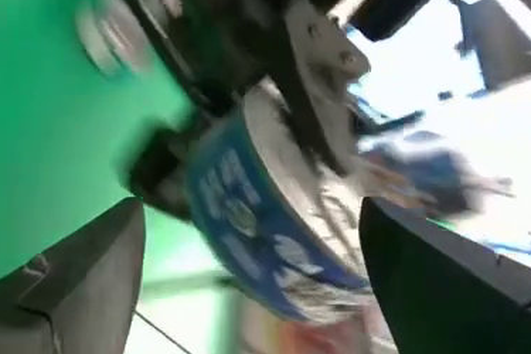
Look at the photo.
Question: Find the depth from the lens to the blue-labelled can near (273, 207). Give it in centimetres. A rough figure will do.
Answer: Estimated at 13 cm.

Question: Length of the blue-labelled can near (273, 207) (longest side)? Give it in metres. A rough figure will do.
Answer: 0.07 m, roughly.

